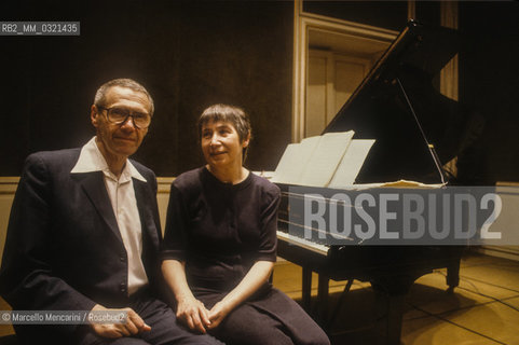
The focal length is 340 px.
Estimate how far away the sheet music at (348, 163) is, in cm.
191.4
